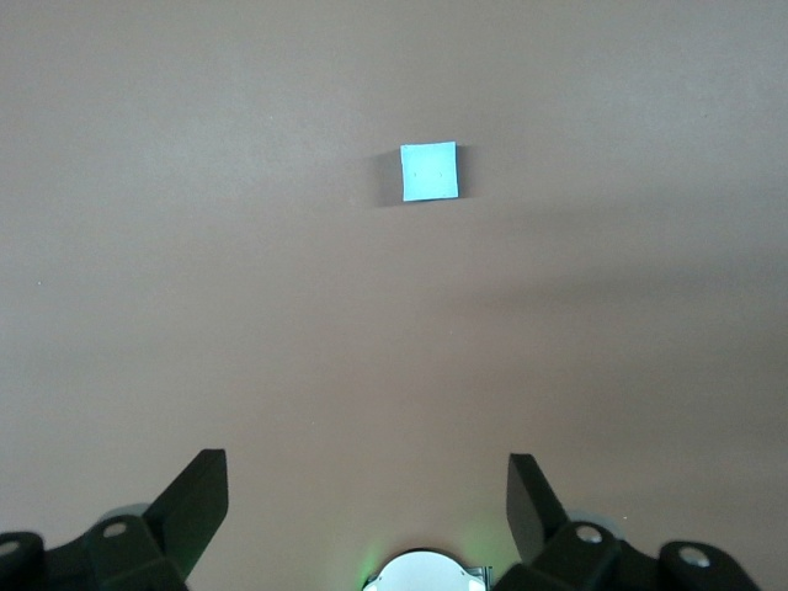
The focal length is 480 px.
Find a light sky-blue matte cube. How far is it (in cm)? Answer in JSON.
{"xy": [427, 163], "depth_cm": 51.8}
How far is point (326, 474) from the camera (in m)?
0.682
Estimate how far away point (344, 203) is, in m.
0.587
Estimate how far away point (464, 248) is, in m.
0.596
